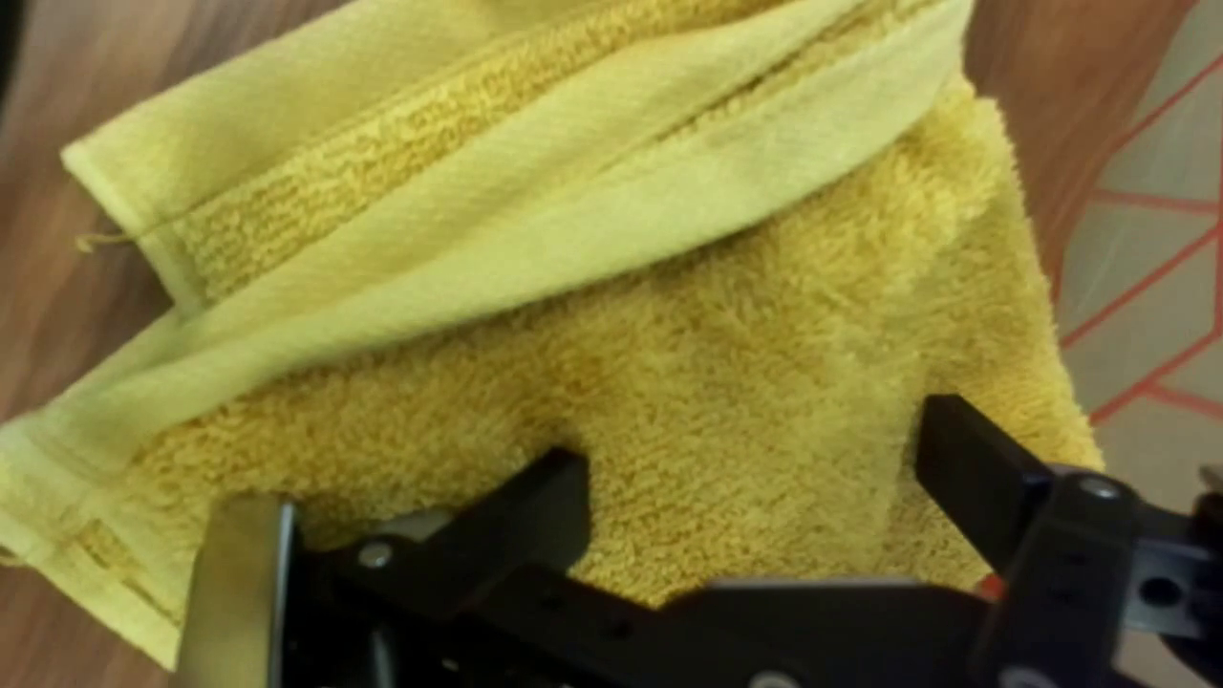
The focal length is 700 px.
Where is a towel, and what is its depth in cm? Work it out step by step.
Position in the image: (706, 324)
Edges: (122, 347), (1037, 258)
Apparent size = √((1037 - 122)² + (347 - 258)²) = 919 px
Actual size ≈ 17.9 cm
Depth = focal length · actual size / apparent size = 700 · 17.9 / 919 = 13.6 cm
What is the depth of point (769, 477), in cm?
15.5
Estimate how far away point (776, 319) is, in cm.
14.4
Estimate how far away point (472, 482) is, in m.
0.135
